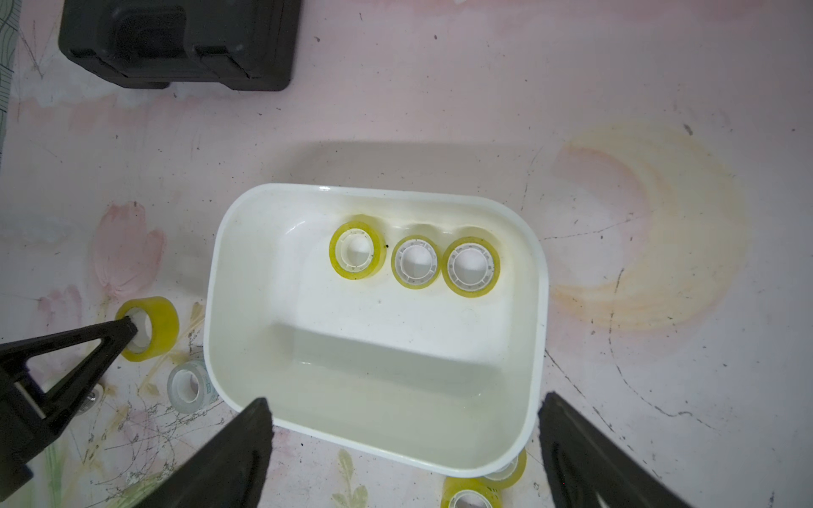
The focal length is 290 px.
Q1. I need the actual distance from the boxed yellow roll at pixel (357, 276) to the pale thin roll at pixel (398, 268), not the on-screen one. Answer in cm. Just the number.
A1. 3.6

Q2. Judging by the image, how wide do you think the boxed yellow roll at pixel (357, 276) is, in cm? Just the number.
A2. 5.1

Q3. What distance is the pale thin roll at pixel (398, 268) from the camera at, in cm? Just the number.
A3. 24.7

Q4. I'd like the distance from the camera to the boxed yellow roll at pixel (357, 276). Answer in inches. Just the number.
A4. 9.7

